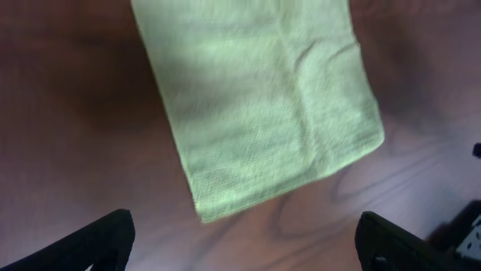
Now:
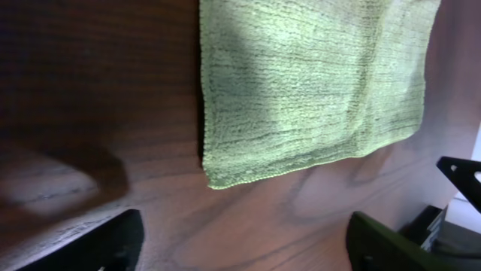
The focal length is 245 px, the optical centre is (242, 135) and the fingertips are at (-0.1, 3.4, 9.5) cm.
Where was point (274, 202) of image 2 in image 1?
[260, 225]
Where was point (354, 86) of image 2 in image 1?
[298, 132]
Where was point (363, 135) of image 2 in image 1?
[320, 162]
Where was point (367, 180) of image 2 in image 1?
[354, 193]
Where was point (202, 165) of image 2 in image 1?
[195, 211]
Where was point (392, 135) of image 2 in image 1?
[357, 153]
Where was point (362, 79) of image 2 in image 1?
[302, 126]
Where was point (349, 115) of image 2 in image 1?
[302, 152]
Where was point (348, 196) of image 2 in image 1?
[337, 210]
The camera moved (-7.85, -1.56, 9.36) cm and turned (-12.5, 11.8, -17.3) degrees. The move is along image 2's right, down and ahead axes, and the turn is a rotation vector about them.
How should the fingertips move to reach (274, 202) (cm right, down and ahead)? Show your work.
In image 1: (260, 225)
Lens distortion: small
With the camera's turn undone = (260, 225) rotated by (12.5, -11.8, 17.3) degrees = (191, 163)
Parallax in x = 191 - 274 = -83 px
Pixels from centre = 191 - 242 = -51 px
Depth = (focal length × move right - pixels from centre × move ahead) / parallax = (245 × (-7.85) - (-51) × 9.36) / (-83) = (-1923.25 - (-477.36)) / (-83) = -1445.89 / (-83) = 17.4 cm
Right of the camera = (x - centre x) × depth / focal length = (274 - 242) × 17.4 / 245 = 2.3 cm
Down from the camera = (y - centre y) × depth / focal length = (202 - 135) × 17.4 / 245 = 4.8 cm
From the fingertips = (right, down, depth) - fingertips = (2.3, 4.8, 17.4) - (-0.1, 3.4, 9.5) = (2.4, 1.4, 7.9) cm
Between the fingers? no
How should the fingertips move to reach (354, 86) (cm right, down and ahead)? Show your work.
In image 1: (298, 132)
Lens distortion: small
With the camera's turn undone = (298, 132) rotated by (12.5, -11.8, 17.3) degrees = (254, 88)
Parallax in x = 254 - 354 = -100 px
Pixels from centre = 254 - 242 = 12 px
Depth = (focal length × move right - pixels from centre × move ahead) / parallax = (245 × (-7.85) - 12 × 9.36) / (-100) = (-1923.25 - 112.32) / (-100) = -2035.57 / (-100) = 20.4 cm
Right of the camera = (x - centre x) × depth / focal length = (354 - 242) × 20.4 / 245 = 9.3 cm
Down from the camera = (y - centre y) × depth / focal length = (86 - 135) × 20.4 / 245 = -4.1 cm
From the fingertips = (right, down, depth) - fingertips = (9.3, -4.1, 20.4) - (-0.1, 3.4, 9.5) = (9.4, -7.5, 10.9) cm
Between the fingers? no
